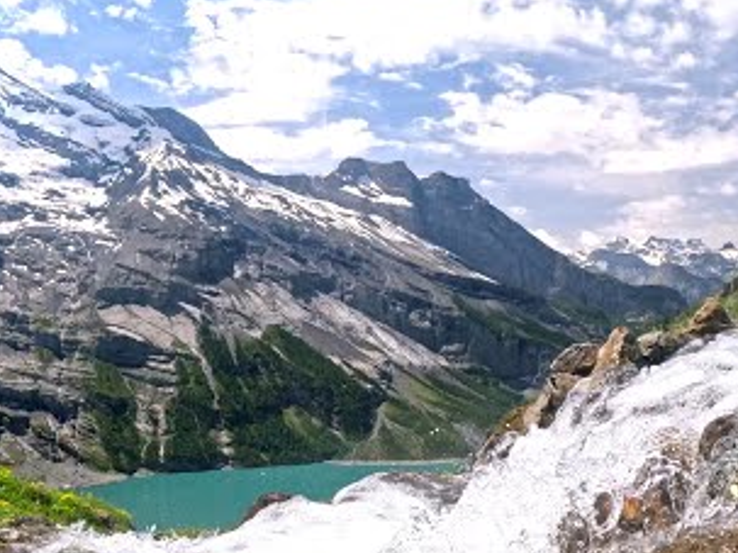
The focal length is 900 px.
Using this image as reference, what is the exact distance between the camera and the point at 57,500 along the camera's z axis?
20.8m

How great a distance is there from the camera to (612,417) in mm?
15219

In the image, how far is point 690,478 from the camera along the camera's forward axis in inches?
421

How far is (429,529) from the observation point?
48.2ft

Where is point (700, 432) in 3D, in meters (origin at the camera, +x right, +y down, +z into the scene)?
(3.88, 1.84, 11.44)

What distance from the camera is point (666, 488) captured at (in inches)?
427

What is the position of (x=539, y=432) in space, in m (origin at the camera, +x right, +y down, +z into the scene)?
(3.59, 3.35, 20.28)

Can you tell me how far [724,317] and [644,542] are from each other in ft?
53.6

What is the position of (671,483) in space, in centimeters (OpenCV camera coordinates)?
(336, 233, 1085)

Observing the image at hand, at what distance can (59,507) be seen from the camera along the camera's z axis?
20.3 metres

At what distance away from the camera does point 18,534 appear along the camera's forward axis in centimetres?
1507

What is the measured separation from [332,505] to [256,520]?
2002 millimetres

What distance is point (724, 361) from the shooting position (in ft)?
53.5

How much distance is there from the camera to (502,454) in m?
22.4
